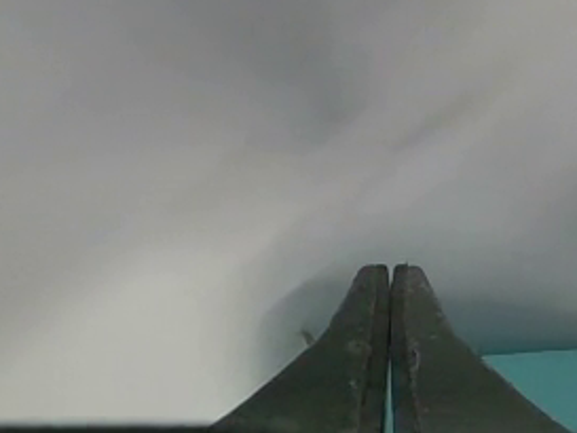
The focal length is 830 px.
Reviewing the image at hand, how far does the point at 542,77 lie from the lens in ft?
0.552

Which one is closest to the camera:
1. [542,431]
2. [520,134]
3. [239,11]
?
[542,431]

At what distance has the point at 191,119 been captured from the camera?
15.8 centimetres

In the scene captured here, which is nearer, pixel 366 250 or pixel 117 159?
pixel 117 159

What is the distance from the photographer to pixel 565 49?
16.5cm

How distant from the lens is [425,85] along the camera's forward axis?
16.4 centimetres

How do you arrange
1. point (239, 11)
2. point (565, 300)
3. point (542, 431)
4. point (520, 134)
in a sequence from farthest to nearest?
point (565, 300), point (520, 134), point (239, 11), point (542, 431)

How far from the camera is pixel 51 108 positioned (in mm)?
152

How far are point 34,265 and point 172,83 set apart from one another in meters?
0.048

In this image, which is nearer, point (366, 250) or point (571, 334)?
point (366, 250)

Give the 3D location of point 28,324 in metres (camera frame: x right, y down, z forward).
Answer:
(-0.053, 0.022, 0.180)

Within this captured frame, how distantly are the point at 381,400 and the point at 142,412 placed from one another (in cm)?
12.6

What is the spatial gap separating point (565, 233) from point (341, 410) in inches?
5.15

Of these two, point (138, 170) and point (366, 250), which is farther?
point (366, 250)

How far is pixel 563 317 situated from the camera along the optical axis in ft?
0.709

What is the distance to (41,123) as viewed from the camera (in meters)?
0.153

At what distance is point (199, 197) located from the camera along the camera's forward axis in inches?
6.67

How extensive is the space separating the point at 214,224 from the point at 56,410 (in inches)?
2.37

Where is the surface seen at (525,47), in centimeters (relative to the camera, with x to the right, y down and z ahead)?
(4.8, -3.5, 16.3)

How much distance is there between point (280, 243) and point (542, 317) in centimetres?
7.9

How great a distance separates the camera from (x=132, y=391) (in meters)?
0.198

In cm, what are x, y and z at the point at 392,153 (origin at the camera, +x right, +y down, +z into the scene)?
(2.1, -1.4, 17.2)

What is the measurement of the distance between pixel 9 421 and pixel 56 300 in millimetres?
36
